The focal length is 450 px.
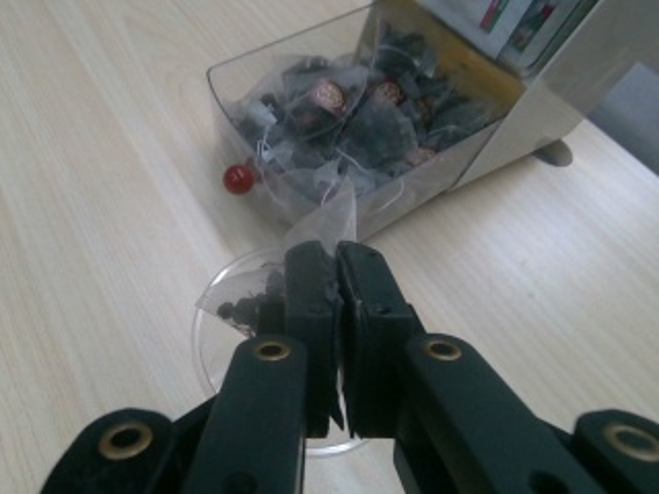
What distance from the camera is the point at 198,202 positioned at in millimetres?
274

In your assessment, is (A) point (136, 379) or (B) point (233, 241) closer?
(A) point (136, 379)

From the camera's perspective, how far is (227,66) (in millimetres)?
255

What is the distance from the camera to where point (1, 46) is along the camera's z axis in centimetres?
30.5

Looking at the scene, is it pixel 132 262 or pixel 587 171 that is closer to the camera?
pixel 132 262

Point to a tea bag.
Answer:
(328, 221)

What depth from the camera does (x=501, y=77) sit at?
0.258 metres

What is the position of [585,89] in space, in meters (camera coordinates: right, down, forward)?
(0.169, -0.105, 0.313)

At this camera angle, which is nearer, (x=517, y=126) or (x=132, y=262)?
(x=132, y=262)

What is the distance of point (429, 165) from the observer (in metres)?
0.250

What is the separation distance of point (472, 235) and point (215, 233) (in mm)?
177

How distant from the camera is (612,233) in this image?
14.44 inches

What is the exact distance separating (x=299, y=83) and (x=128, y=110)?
4.89 inches

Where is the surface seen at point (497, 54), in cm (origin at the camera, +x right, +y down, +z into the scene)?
(8.8, -10.2, 24.5)

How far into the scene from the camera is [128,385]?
0.667 feet

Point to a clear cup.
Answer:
[215,318]

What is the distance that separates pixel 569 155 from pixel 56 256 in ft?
1.346

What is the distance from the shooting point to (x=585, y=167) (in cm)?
40.8

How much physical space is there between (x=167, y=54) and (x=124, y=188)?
14.3 cm
